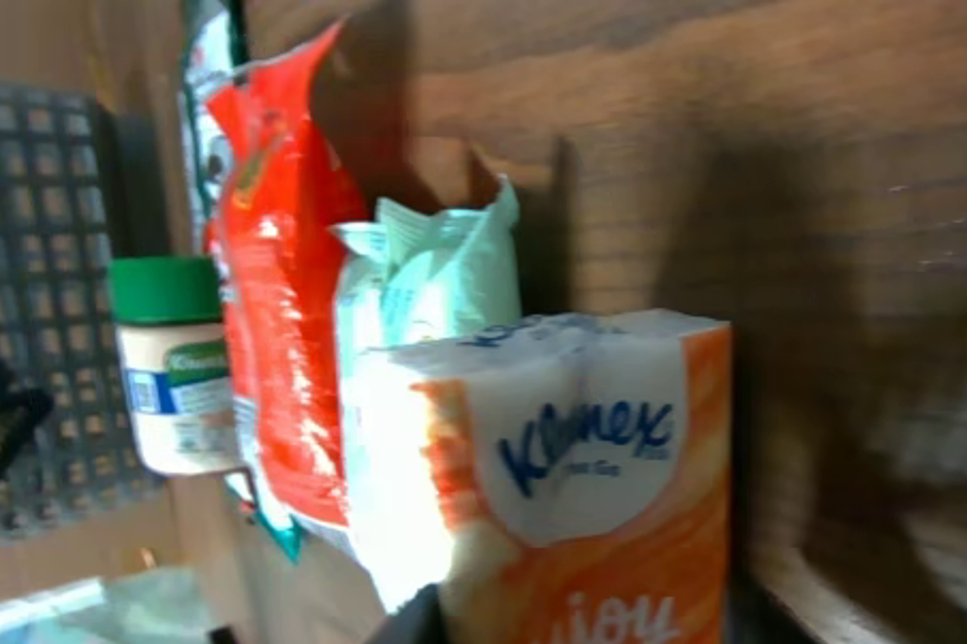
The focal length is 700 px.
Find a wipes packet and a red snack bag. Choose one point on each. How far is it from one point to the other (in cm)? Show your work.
Wipes packet: pixel (540, 431), depth: about 7.9 cm
Red snack bag: pixel (292, 193), depth: about 17.5 cm
Offset in the image plane: about 8.6 cm
Depth offset = 17.5 - 7.9 = 9.6 cm
Distance = sqrt(offset in the image plane^2 + depth offset^2) = sqrt(8.6^2 + 9.6^2) = 12.9 cm
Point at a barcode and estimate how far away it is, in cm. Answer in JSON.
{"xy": [140, 381], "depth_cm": 26.0}
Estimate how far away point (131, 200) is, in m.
0.570
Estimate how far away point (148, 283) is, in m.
0.254
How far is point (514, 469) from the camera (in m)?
0.078
